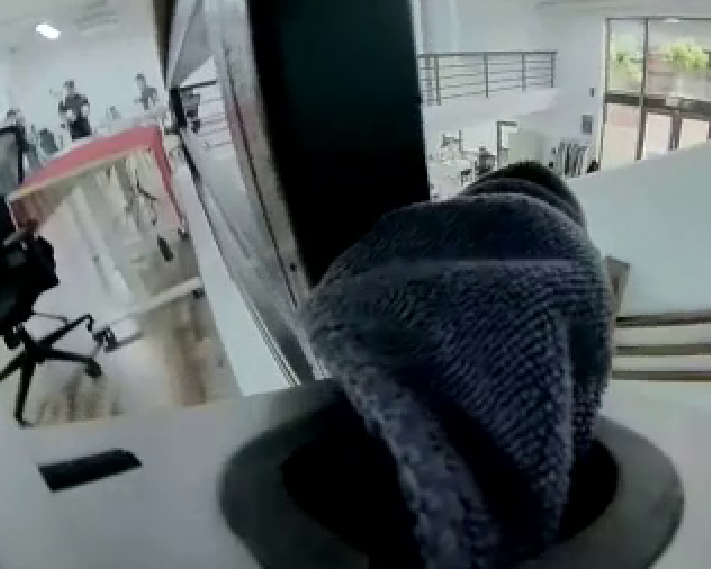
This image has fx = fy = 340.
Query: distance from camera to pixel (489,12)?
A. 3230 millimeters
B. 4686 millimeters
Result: B.
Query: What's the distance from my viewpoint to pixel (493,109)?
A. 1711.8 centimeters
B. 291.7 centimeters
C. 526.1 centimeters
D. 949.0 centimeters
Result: C.
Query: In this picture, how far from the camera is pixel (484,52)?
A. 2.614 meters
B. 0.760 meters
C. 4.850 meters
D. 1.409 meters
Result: C.
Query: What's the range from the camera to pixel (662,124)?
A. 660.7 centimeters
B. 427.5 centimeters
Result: B.
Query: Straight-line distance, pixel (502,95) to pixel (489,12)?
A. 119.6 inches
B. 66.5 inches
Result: B.
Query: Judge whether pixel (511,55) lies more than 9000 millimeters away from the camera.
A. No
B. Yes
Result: A.
